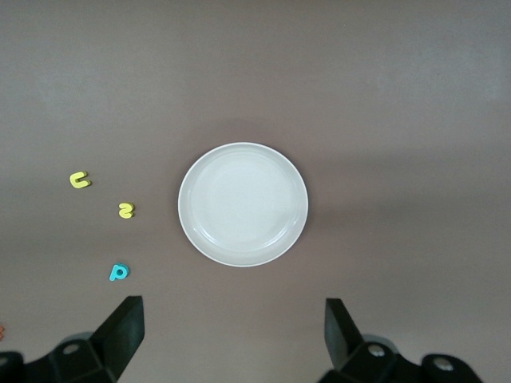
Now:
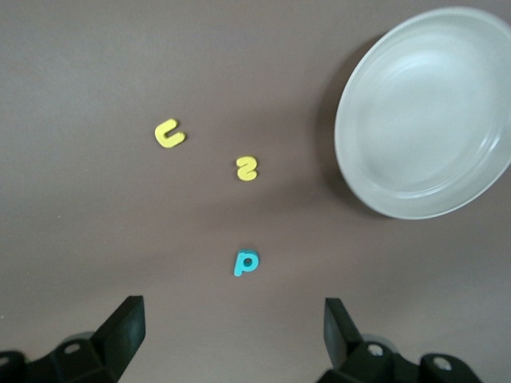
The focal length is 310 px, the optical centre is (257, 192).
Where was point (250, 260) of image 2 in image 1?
[121, 271]
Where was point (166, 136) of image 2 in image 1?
[77, 181]
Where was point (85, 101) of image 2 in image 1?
[29, 150]
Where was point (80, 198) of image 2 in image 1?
[14, 207]
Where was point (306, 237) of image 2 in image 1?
[162, 263]
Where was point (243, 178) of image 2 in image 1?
[122, 216]
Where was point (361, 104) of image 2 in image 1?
[203, 185]
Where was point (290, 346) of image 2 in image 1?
[144, 342]
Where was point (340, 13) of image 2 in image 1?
[195, 129]
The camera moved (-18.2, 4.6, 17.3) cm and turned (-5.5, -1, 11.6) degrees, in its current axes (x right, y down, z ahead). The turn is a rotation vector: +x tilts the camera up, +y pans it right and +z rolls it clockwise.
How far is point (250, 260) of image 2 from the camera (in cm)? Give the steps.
In image 1: (121, 271)
Lens distortion: small
Without the rotation = (121, 271) rotated by (5.5, 1, -11.6) degrees = (146, 264)
Parallax in x = 146 - 250 = -104 px
Pixels from centre = 146 - 257 = -111 px
Depth = (focal length * move right - pixels from centre * move ahead) / parallax = (310 * (-18.2) - (-111) * 17.3) / (-104) = (-5642 - (-1920.3)) / (-104) = -3721.7 / (-104) = 35.8 cm
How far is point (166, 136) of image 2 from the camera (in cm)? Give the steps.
In image 1: (77, 181)
Lens distortion: small
Without the rotation = (77, 181) rotated by (5.5, 1, -11.6) degrees = (82, 187)
Parallax in x = 82 - 166 = -84 px
Pixels from centre = 82 - 257 = -175 px
Depth = (focal length * move right - pixels from centre * move ahead) / parallax = (310 * (-18.2) - (-175) * 17.3) / (-84) = (-5642 - (-3027.5)) / (-84) = -2614.5 / (-84) = 31.1 cm
